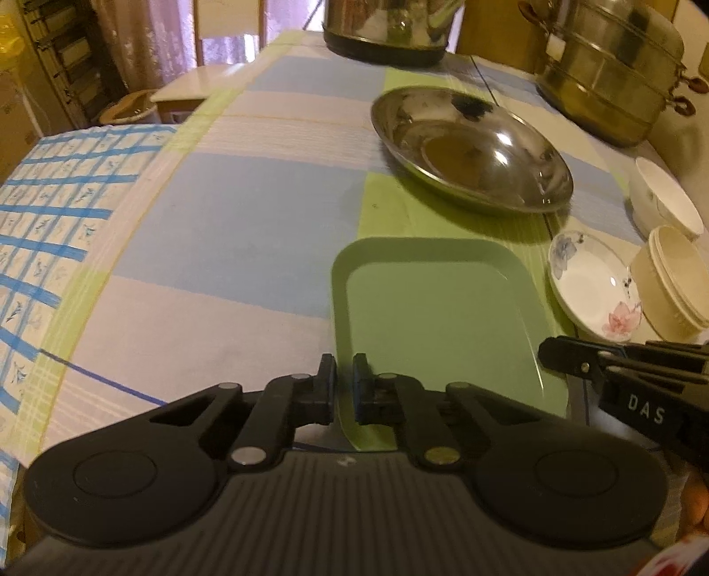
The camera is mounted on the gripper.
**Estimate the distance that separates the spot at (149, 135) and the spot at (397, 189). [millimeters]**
about 865 millimeters

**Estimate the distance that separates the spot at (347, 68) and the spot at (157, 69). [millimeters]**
about 1687 millimeters

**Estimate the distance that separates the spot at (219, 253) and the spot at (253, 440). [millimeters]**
about 176 millimeters

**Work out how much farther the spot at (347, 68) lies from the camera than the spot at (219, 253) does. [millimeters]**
about 204 millimeters

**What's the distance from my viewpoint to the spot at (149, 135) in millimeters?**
about 767 millimeters

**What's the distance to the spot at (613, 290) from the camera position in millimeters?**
about 215 millimeters

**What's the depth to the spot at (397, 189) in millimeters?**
about 267 millimeters

